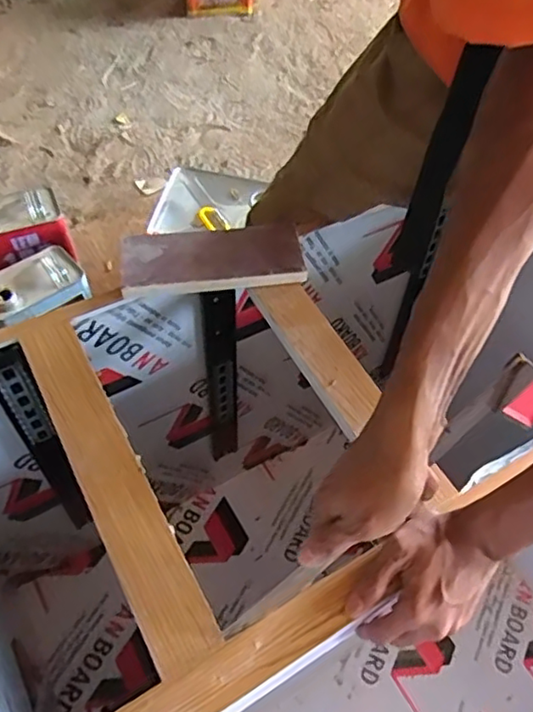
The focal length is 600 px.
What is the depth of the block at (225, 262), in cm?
66.0
